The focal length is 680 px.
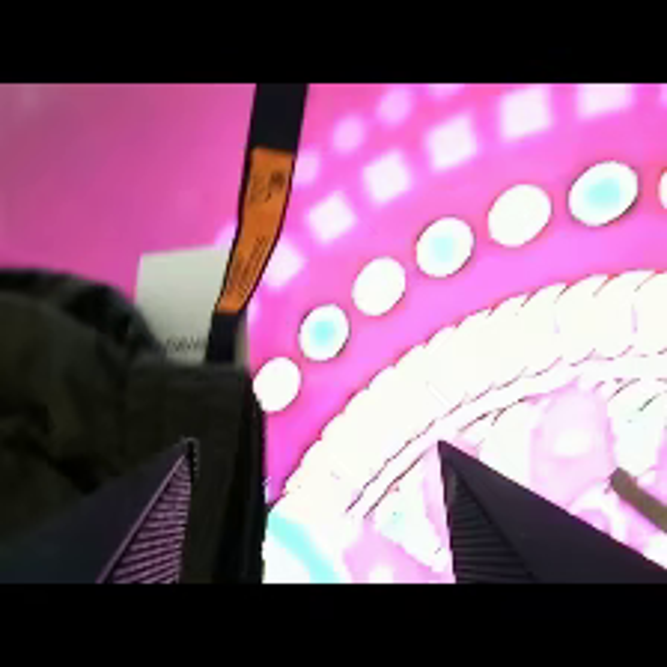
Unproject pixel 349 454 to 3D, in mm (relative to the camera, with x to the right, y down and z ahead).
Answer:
(29, 40, 323)

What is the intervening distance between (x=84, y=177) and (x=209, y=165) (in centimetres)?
8.4

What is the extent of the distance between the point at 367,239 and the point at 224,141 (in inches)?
3.96

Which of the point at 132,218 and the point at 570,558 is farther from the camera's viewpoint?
the point at 132,218

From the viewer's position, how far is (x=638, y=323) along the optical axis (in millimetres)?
282

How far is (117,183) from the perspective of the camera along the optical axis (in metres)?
0.393

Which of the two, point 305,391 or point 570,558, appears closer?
point 570,558

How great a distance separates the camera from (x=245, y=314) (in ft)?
1.149

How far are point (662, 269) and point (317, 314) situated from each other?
0.494 feet

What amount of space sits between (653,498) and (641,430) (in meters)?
0.027

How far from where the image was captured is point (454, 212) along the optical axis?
0.316 meters

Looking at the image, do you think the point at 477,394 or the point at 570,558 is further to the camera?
the point at 477,394

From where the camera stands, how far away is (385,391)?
0.320 m

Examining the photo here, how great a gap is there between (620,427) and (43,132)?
14.12 inches

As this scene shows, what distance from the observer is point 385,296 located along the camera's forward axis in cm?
32.5

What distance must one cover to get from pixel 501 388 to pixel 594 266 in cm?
6.4

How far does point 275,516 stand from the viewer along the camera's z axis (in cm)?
33.6

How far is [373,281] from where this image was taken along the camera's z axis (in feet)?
1.074

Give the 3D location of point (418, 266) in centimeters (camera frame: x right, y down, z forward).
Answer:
(6.0, -4.9, 32.0)

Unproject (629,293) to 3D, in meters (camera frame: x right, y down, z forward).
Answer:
(0.141, -0.032, 0.284)

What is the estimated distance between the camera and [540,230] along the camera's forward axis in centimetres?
30.1
